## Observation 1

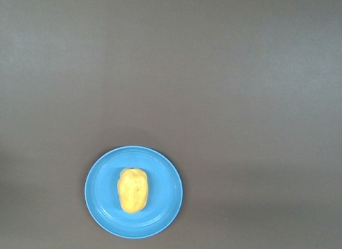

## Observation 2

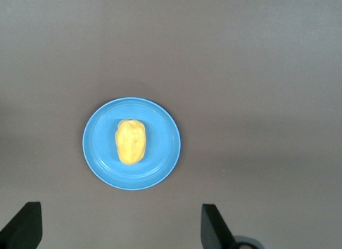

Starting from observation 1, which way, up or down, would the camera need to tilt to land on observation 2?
down
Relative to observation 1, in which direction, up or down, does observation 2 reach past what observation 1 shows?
down
